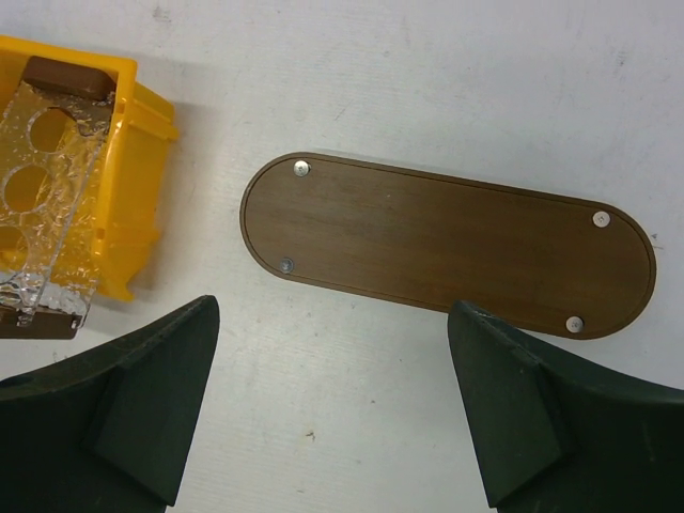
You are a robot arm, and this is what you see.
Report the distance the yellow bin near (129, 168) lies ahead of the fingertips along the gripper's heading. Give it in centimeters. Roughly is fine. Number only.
17
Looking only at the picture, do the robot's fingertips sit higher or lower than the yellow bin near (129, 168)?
lower
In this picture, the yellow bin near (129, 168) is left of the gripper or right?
left
